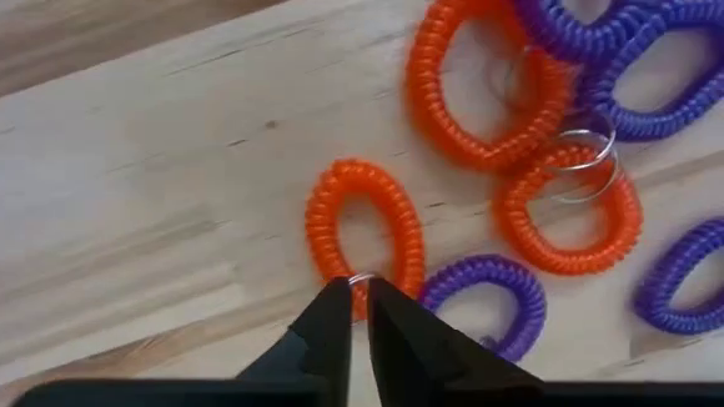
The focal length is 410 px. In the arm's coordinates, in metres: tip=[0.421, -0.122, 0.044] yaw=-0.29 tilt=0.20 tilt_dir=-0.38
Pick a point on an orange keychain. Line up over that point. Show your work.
Orange keychain: at (356, 231)
Where the gripper would land: (342, 258)
Gap right in the image ≈ 0.005 m
Gap up in the image ≈ 0.008 m
Image right, in the arm's axes = (cos(yaw), sin(yaw)) = (cos(-0.29), sin(-0.29)) = (0.958, -0.286)
Image up, in the arm's axes = (-sin(yaw), cos(yaw)) = (0.286, 0.958)
Move = gap right * image right + gap up * image up = 0.005 * (0.958, -0.286) + 0.008 * (0.286, 0.958) = (0.007, 0.006) m
Target = tip + move = (0.421, -0.122) + (0.007, 0.006) = (0.428, -0.116) m
Distance to move = sqrt(0.007^2 + 0.006^2) = 0.009 m
Lined up to begin with (within 0.02 m)? 0.009 < 0.02, so yes
